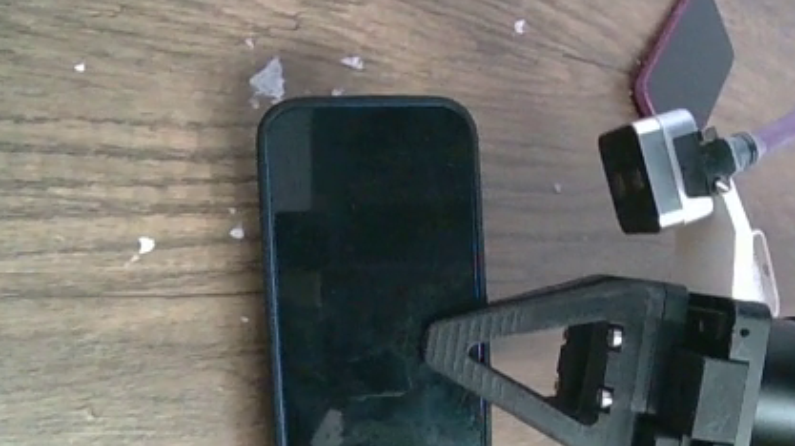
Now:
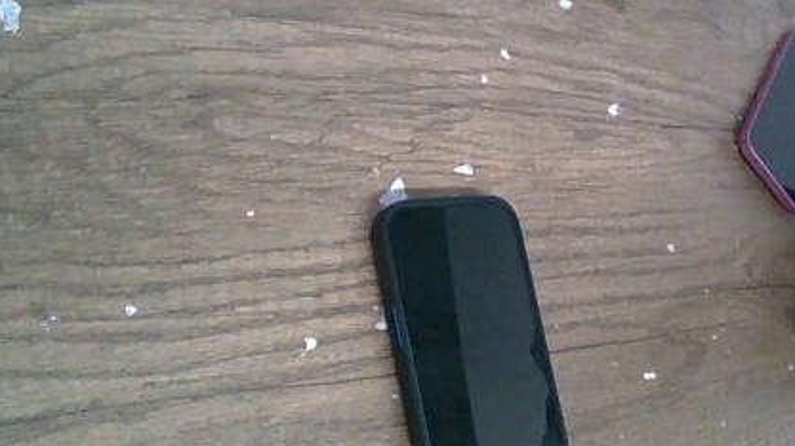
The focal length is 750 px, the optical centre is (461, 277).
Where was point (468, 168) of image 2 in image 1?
[357, 61]
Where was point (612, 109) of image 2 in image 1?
[519, 25]
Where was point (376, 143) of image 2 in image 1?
[253, 10]
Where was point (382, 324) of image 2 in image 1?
[238, 232]
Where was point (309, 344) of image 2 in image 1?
[144, 245]
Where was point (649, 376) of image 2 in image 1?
hidden
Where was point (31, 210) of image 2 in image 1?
out of view
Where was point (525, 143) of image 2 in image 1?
[424, 45]
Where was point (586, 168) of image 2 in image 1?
[484, 86]
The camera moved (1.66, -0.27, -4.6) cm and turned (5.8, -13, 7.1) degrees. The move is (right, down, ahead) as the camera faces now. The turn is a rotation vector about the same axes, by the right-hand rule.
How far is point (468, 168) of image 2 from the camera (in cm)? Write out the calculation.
Same point in image 1: (357, 61)
Lens distortion: small
With the camera's turn undone = (357, 61) rotated by (-5.8, 13, -7.1) degrees = (508, 146)
Parallax in x = 508 - 468 = 40 px
Pixels from centre = 508 - 461 = 47 px
Depth = (focal length * move right - pixels from centre * move ahead) / parallax = (750 * 1.66 - 47 * (-4.6)) / 40 = (1245 - (-216.2)) / 40 = 1461.2 / 40 = 36.5 cm
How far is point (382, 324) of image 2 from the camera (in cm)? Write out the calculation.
Same point in image 1: (238, 232)
Lens distortion: small
With the camera's turn undone = (238, 232) rotated by (-5.8, 13, -7.1) degrees = (415, 325)
Parallax in x = 415 - 382 = 33 px
Pixels from centre = 415 - 461 = -46 px
Depth = (focal length * move right - pixels from centre * move ahead) / parallax = (750 * 1.66 - (-46) * (-4.6)) / 33 = (1245 - 211.6) / 33 = 1033.4 / 33 = 31.3 cm
